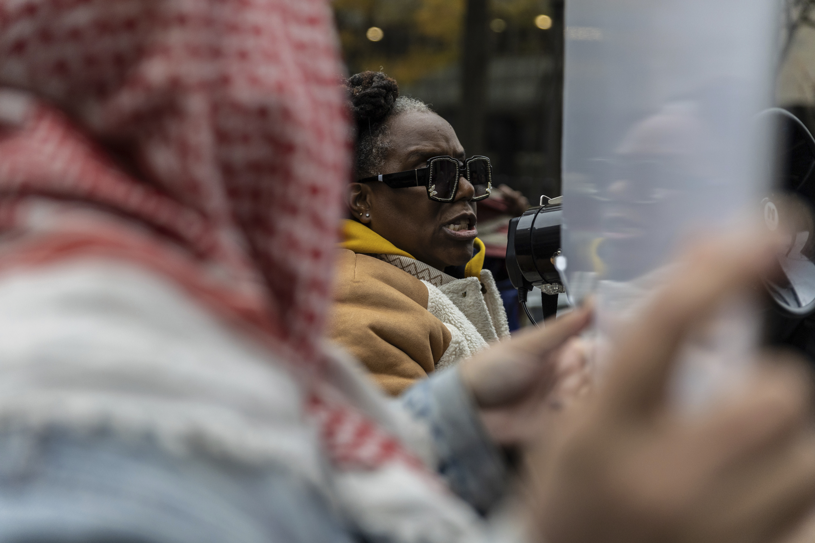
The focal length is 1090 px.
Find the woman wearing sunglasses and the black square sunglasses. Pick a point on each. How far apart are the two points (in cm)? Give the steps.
Woman wearing sunglasses: at (412, 243), depth ≈ 141.0 cm
Black square sunglasses: at (443, 177), depth ≈ 140.7 cm
Difference across the image ≈ 9.5 cm
Depth difference = 141.0 - 140.7 = 0.3 cm
Straight-line distance = √(difference across the image² + depth difference²) = √(9.5² + 0.3²) = 9.5 cm
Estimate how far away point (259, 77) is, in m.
0.688
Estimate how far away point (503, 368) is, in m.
0.787
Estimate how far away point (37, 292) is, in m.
0.654
